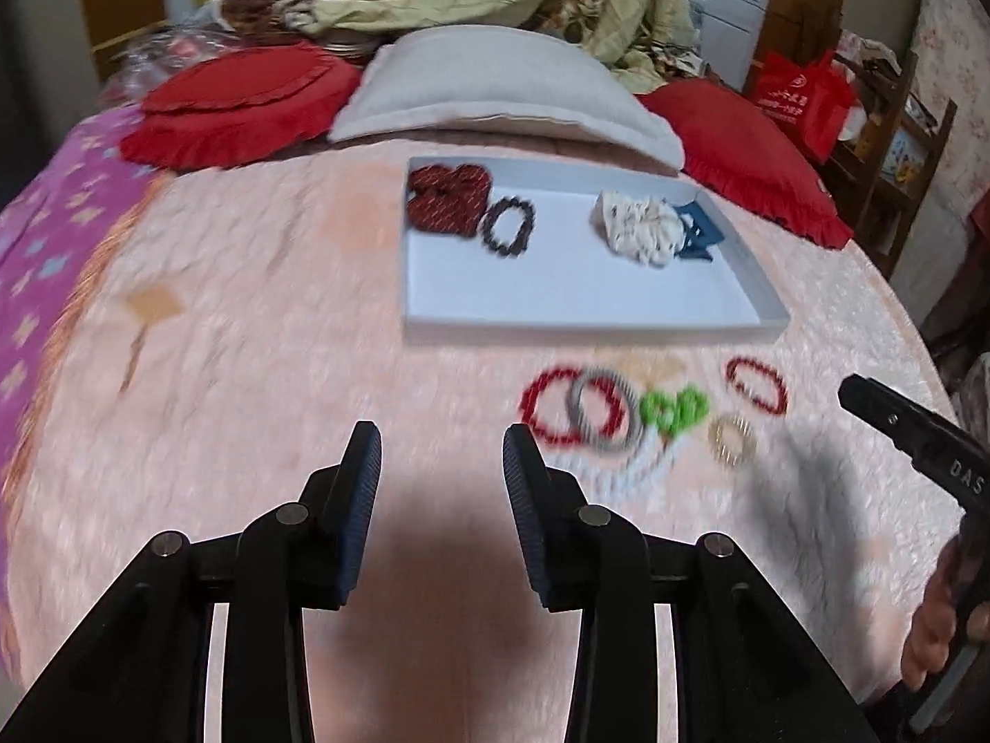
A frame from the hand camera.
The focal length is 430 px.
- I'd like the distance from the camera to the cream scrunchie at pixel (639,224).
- around 34.3 cm
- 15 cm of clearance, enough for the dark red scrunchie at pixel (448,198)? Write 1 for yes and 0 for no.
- 1
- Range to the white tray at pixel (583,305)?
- around 31.2 cm
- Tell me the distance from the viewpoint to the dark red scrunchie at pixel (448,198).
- around 34.8 cm
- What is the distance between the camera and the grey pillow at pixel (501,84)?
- around 41.9 cm
